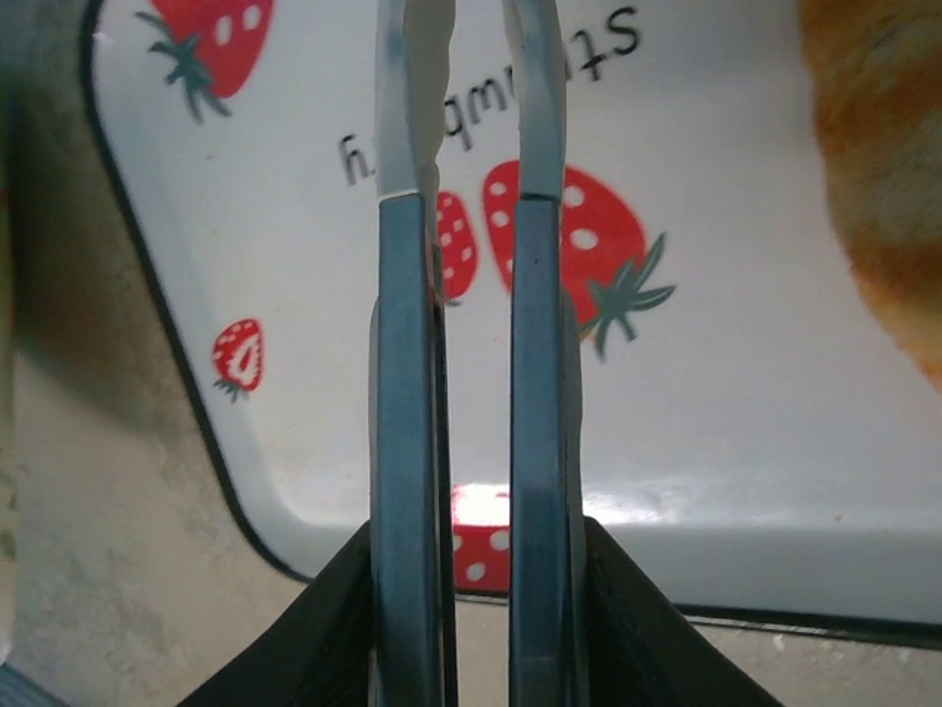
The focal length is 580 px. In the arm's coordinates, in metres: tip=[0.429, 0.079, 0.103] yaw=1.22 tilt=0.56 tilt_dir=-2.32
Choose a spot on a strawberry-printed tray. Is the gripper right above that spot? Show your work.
Strawberry-printed tray: pixel (763, 441)
Spot straight below the gripper: (636, 386)
Offset right in the picture ~ 0.035 m
Offset up in the picture ~ -0.011 m
Picture right, in the arm's axes = (cos(yaw), sin(yaw)) = (cos(1.22), sin(1.22)) = (0.344, 0.939)
Picture up, in the arm's axes = (-sin(yaw), cos(yaw)) = (-0.939, 0.344)
Move = offset right * picture right + offset up * picture up = 0.035 * (0.344, 0.939) + (-0.011) * (-0.939, 0.344) = (0.022, 0.029) m
Target = tip + move = (0.429, 0.079) + (0.022, 0.029) = (0.451, 0.108) m
Length of the move = sqrt(0.022**2 + 0.029**2) = 0.036 m
Lined up (within 0.02 m)? 0.036 >= 0.02, so no
